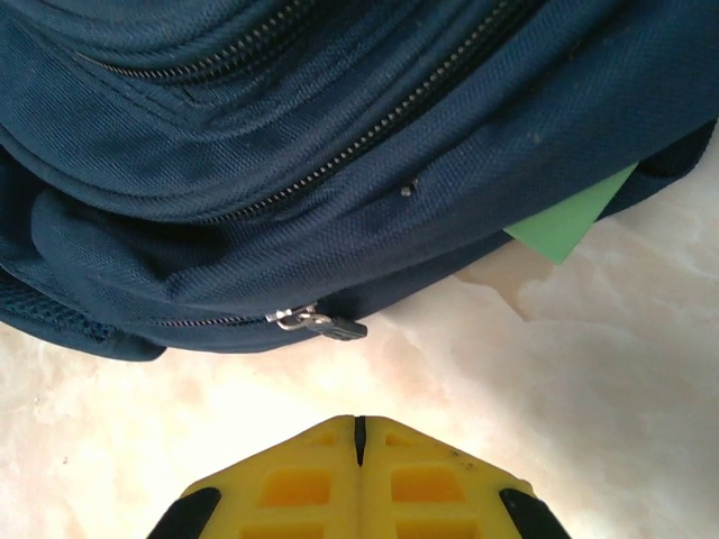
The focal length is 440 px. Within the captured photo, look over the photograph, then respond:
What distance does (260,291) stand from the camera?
0.316 ft

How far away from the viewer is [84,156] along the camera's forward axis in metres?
0.095

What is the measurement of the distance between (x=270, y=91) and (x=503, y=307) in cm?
10.8

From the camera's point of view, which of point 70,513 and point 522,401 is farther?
point 70,513

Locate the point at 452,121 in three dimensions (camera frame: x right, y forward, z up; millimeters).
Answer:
(17, 79, 28)

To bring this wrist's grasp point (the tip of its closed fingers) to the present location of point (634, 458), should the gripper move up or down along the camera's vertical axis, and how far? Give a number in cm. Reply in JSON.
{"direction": "down", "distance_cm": 2.1}

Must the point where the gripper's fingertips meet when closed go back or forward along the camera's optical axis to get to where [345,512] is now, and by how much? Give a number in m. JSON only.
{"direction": "back", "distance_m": 0.035}

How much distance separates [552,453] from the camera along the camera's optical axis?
0.142m

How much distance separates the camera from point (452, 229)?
8.9 cm

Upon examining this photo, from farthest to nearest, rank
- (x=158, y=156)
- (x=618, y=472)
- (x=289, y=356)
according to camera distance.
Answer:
(x=289, y=356)
(x=618, y=472)
(x=158, y=156)

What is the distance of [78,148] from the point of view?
0.314 feet

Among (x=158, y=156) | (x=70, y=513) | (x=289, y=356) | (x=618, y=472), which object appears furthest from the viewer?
(x=70, y=513)

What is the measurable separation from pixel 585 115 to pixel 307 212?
54mm

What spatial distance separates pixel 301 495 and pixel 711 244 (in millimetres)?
143

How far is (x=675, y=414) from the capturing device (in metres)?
0.132

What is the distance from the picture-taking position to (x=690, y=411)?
5.17 inches

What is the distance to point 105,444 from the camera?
206 millimetres

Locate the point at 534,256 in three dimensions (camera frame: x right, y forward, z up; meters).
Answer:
(0.061, 0.154, 0.006)

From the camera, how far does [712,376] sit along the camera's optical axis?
0.429 feet

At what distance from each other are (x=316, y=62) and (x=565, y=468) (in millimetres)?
139

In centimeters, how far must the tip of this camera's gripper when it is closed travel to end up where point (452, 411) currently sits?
6.9

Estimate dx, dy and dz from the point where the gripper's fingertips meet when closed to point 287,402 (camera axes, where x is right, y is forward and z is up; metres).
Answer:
(-0.029, 0.081, -0.015)

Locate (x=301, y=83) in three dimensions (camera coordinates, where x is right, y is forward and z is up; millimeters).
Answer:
(-11, 83, 36)

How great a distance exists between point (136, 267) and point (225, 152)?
0.113ft

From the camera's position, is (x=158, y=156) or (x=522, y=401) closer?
(x=158, y=156)
